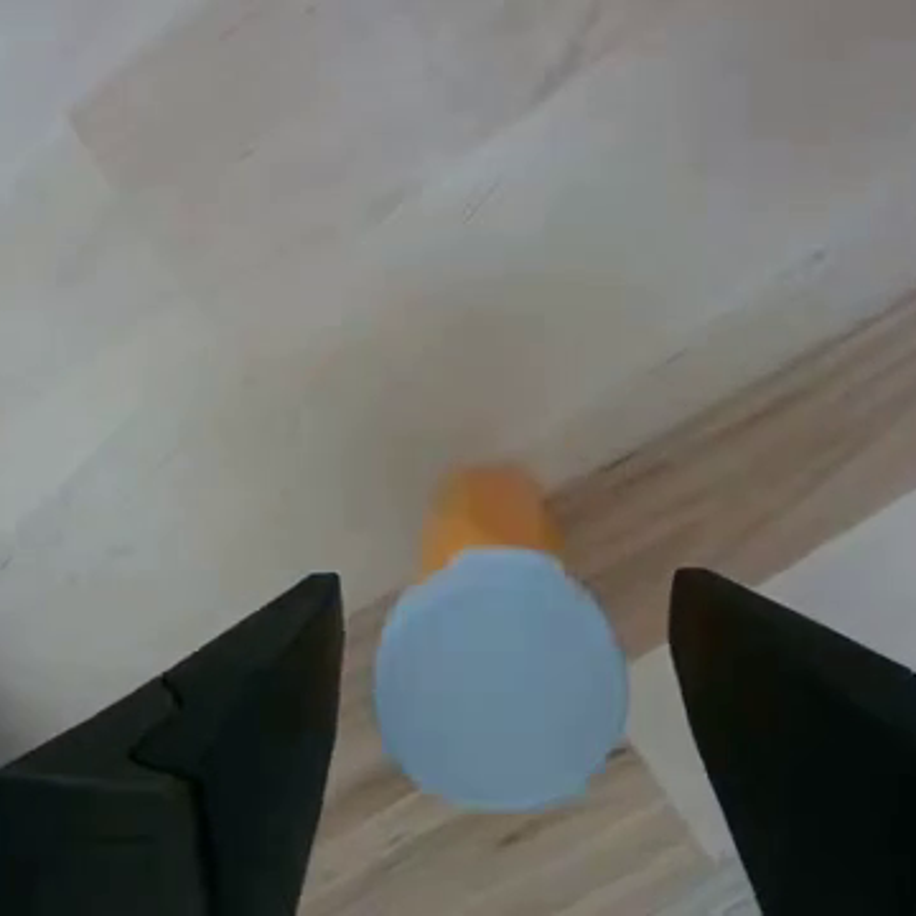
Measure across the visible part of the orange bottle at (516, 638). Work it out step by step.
Actual span ≈ 2.4 cm
Edge pixels: (382, 638), (614, 638)
Span in the image = 614 - 382 = 232 px
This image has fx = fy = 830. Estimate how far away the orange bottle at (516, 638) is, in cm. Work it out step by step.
Depth = focal length * actual span / span in the image = 830 * 2.4 / 232 = 8.6 cm
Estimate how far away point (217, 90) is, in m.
0.132
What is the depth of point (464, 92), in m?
0.131
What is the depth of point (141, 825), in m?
0.051
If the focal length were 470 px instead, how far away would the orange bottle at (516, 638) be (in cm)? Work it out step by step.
Depth = focal length * actual span / span in the image = 470 * 2.4 / 232 = 4.9 cm
